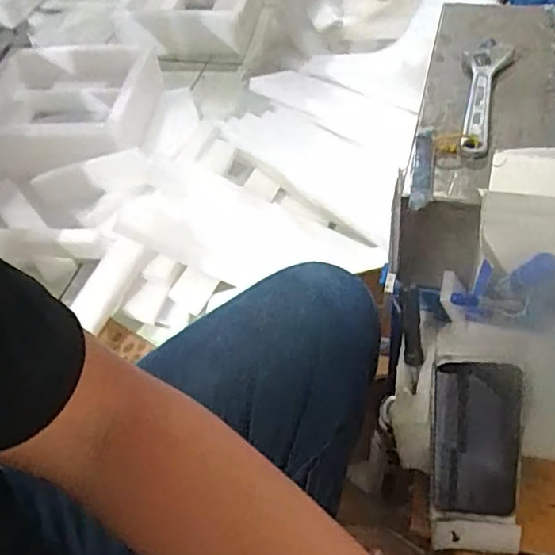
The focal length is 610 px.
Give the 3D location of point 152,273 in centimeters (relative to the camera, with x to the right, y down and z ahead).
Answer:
(-24.6, -0.9, 120.1)

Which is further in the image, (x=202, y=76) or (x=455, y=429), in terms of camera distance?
(x=202, y=76)

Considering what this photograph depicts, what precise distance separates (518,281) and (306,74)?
114.3 cm

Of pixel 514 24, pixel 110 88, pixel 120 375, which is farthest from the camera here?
pixel 110 88

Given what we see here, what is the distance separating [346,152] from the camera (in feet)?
4.30

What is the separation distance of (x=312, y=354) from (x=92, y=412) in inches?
9.85

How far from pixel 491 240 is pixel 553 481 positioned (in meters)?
0.28

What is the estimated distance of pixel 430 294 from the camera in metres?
0.58

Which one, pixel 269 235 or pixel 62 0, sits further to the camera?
pixel 62 0

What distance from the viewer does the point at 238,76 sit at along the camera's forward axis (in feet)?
5.99

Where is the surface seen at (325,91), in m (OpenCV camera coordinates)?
(0.115, -0.447, 1.446)

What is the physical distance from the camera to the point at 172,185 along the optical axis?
4.048 ft

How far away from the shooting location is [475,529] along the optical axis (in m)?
0.57

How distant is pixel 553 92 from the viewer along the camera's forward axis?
0.57 meters

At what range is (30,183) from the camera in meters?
1.45

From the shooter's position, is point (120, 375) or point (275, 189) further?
point (275, 189)

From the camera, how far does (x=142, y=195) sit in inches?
50.24

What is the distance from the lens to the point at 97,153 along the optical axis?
1.39 meters

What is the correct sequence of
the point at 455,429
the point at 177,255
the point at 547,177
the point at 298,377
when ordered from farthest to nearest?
the point at 177,255, the point at 455,429, the point at 298,377, the point at 547,177

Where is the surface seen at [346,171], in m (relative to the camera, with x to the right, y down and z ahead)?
(0.148, -0.227, 1.291)

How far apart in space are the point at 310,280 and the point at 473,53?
284mm

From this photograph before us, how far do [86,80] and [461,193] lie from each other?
1.47 meters

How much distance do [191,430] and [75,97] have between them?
5.094 ft
